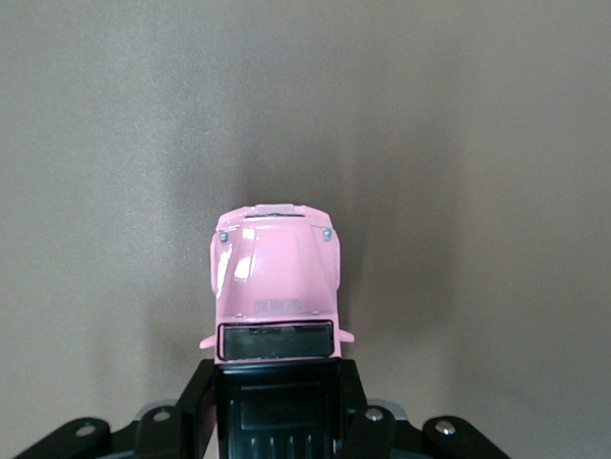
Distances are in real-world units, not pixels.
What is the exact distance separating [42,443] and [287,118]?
0.138 m

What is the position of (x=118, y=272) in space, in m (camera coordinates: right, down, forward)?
(-0.079, 0.018, 0.166)

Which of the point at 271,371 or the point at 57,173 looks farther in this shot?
the point at 57,173

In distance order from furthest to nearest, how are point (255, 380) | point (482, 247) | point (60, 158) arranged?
point (482, 247) > point (60, 158) > point (255, 380)

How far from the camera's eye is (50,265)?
0.162 metres

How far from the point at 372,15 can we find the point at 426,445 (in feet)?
0.536

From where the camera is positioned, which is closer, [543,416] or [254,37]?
[254,37]

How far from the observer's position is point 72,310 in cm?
16.5

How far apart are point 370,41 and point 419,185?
0.219 feet

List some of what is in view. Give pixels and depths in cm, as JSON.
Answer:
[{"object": "jeep", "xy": [276, 287], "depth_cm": 13.8}]

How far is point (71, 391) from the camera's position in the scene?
168 mm

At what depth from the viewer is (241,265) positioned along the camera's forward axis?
13.9 centimetres

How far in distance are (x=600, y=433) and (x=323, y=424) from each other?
0.170m

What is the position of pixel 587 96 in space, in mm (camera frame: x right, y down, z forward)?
(134, -63, 186)

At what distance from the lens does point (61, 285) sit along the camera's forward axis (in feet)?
0.535

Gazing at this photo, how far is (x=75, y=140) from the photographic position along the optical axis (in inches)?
6.25

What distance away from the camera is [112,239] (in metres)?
0.164

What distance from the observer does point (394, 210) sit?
0.179 meters
